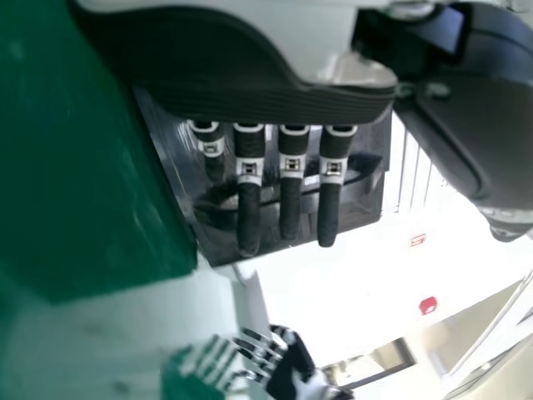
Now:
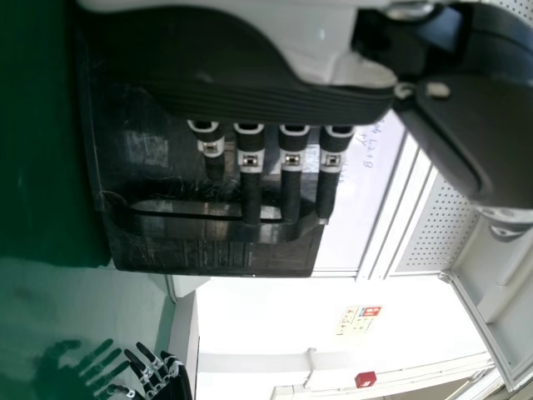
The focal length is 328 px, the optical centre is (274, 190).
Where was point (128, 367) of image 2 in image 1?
[237, 354]
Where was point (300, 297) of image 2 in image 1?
[351, 245]
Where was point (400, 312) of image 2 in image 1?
[443, 233]
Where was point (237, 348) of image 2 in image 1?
[305, 310]
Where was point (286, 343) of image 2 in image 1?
[347, 292]
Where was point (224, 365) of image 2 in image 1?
[297, 330]
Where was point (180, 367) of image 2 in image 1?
[294, 333]
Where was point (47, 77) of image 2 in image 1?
[121, 117]
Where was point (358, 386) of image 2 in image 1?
[423, 313]
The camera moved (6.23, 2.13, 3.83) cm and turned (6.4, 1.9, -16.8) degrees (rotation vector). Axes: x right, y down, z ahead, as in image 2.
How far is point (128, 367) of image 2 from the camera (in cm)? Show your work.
Match in image 1: (237, 354)
Lens distortion: too large to triangulate
Depth by eye ≈ 42.7 cm
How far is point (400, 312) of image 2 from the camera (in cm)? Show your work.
Match in image 1: (443, 233)
Lens distortion: too large to triangulate
Depth by eye ≈ 118.2 cm
